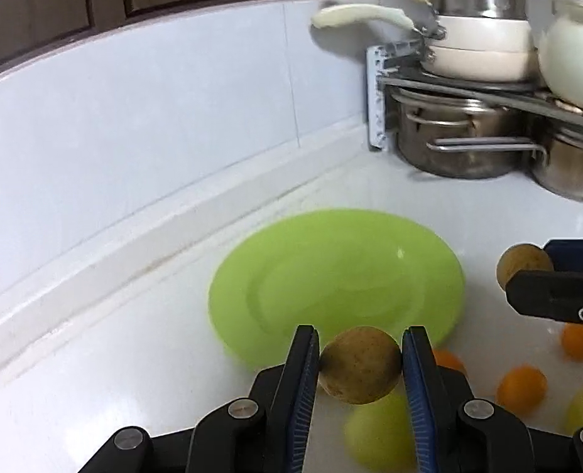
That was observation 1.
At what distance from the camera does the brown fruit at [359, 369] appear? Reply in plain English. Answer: About 115 mm.
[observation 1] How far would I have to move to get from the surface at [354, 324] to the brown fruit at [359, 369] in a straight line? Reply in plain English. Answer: That's roughly 190 mm.
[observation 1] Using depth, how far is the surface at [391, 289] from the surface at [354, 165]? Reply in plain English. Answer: Approximately 274 mm.
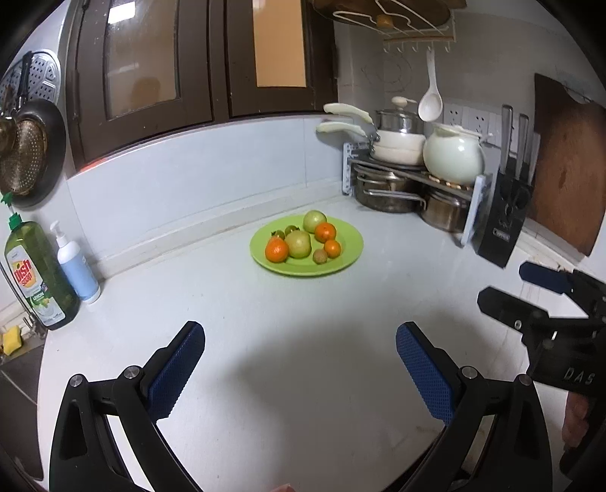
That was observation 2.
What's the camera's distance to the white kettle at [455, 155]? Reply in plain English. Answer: Roughly 370 mm from the viewpoint.
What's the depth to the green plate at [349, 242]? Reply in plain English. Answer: 455 mm or so.
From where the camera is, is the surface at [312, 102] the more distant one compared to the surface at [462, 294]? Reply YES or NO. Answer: YES
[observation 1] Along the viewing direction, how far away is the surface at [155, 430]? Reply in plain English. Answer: Approximately 247 mm.
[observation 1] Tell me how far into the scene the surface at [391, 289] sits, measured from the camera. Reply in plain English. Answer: It's 325 mm away.
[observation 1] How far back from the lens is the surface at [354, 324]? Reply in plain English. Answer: Close to 301 mm.
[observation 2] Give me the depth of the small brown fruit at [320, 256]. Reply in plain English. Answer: The small brown fruit at [320, 256] sits about 402 mm away.
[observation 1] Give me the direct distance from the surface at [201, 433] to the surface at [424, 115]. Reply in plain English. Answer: 472 mm or so.
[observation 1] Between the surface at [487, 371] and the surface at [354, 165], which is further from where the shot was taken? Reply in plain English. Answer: the surface at [354, 165]
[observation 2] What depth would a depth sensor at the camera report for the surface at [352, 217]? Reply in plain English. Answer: Roughly 576 mm from the viewpoint.
